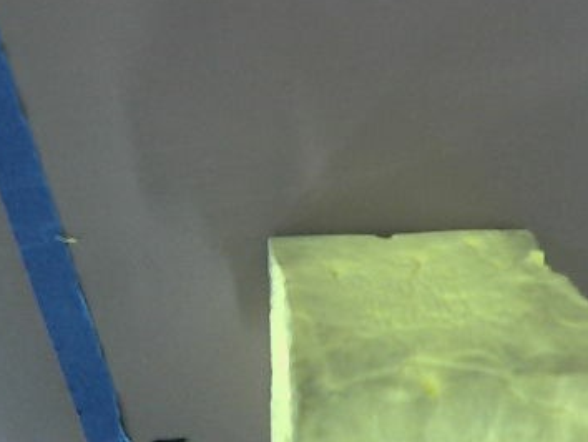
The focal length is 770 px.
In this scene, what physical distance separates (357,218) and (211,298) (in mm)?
38

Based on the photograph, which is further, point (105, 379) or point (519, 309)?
point (105, 379)

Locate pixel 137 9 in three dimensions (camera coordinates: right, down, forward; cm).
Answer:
(-3.1, -4.2, 15.3)

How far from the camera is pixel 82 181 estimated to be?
16.7 centimetres

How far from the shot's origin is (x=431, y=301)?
0.146 m

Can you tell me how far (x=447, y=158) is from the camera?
170 mm

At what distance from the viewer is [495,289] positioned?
15.1cm

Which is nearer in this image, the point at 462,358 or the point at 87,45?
the point at 462,358

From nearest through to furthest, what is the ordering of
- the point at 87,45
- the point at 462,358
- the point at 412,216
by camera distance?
the point at 462,358, the point at 87,45, the point at 412,216

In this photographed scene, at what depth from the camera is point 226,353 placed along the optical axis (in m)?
0.187

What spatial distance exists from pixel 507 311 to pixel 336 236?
4.7cm

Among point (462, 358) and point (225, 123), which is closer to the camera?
point (462, 358)

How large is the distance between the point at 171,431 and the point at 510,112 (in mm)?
112

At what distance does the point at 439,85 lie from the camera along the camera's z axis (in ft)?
0.535

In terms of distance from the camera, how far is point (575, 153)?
6.74 inches

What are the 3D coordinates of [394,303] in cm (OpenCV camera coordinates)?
(1.9, 1.6, 14.6)

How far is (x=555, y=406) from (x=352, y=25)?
0.084 meters

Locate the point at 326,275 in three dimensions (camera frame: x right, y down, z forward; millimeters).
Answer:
(7, 11, 157)

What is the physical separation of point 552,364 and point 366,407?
31 mm

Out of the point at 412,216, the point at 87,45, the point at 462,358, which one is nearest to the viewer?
the point at 462,358

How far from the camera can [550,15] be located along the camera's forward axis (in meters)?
0.158

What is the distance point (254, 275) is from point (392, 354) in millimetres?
58

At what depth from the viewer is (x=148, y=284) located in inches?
7.01
